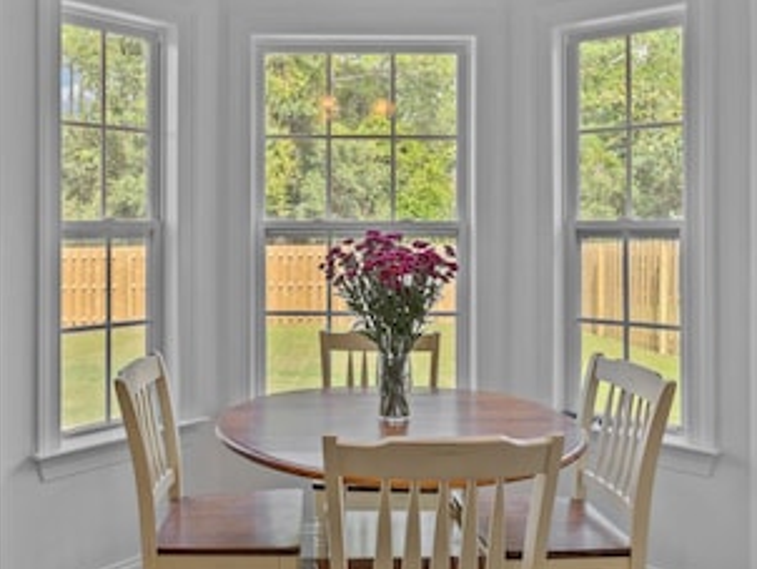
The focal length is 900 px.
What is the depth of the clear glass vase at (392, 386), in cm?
260.0
